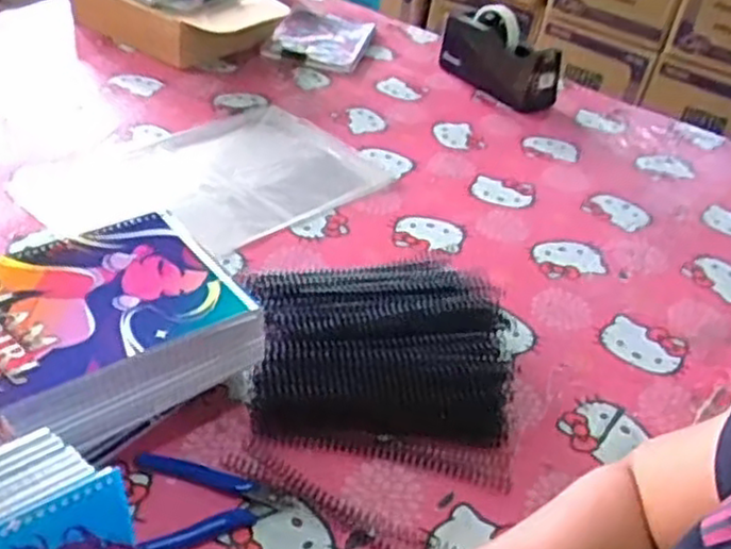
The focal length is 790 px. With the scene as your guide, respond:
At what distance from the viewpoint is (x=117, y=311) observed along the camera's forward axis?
22.50 inches

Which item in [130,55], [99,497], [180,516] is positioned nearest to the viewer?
[99,497]

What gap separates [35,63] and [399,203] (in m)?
0.75

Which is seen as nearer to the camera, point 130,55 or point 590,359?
point 590,359

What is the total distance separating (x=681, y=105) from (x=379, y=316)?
1450 millimetres

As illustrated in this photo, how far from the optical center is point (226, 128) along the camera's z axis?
1032mm

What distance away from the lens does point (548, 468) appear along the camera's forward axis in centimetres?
65.9

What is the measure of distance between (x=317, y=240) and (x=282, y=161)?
0.517 ft

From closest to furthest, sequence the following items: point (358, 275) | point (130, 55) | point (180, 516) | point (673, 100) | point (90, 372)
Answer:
1. point (90, 372)
2. point (180, 516)
3. point (358, 275)
4. point (130, 55)
5. point (673, 100)

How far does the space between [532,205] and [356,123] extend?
28.4 cm

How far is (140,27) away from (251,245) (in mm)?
540

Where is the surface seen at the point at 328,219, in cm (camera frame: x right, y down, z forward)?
(-4.3, -6.3, 90.9)

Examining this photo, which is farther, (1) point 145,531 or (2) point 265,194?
(2) point 265,194

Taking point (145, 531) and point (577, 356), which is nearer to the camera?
point (145, 531)

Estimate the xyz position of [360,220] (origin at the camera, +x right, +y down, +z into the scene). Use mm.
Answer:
(-6, -62, 915)

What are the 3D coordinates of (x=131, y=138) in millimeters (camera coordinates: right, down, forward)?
(-307, -178, 1025)

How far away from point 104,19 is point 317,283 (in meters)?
0.73

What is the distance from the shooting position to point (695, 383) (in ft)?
2.52

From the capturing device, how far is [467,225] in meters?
0.93

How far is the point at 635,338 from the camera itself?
0.81 metres

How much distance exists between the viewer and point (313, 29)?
1.37 metres

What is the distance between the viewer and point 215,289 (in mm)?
608

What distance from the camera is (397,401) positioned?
661 mm
